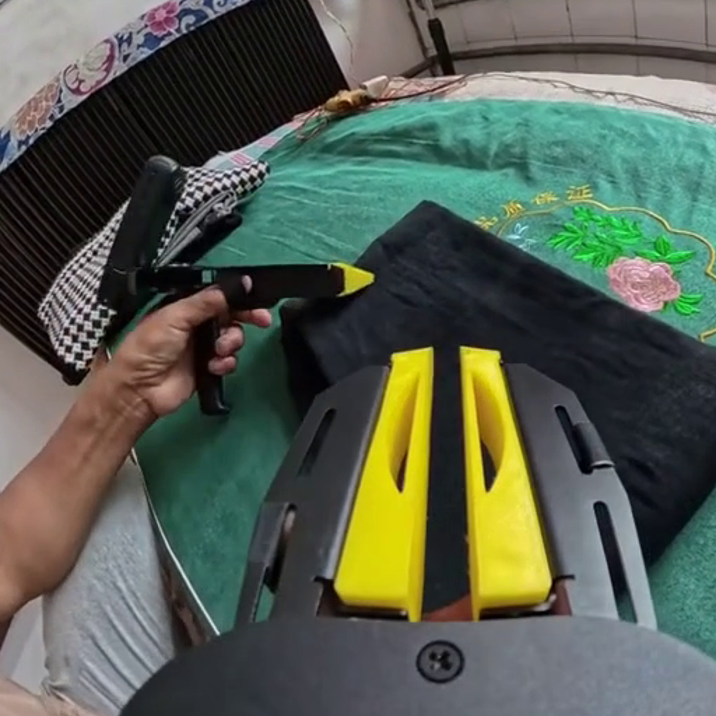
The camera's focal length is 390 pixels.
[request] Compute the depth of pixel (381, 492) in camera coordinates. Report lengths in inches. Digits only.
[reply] 3.0
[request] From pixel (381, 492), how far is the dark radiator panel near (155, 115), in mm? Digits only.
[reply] 1242
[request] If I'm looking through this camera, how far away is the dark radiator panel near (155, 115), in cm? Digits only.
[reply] 92.7
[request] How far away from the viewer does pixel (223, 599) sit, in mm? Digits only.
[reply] 273
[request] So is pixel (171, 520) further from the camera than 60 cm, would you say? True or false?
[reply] False
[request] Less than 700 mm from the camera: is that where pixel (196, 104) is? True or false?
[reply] False
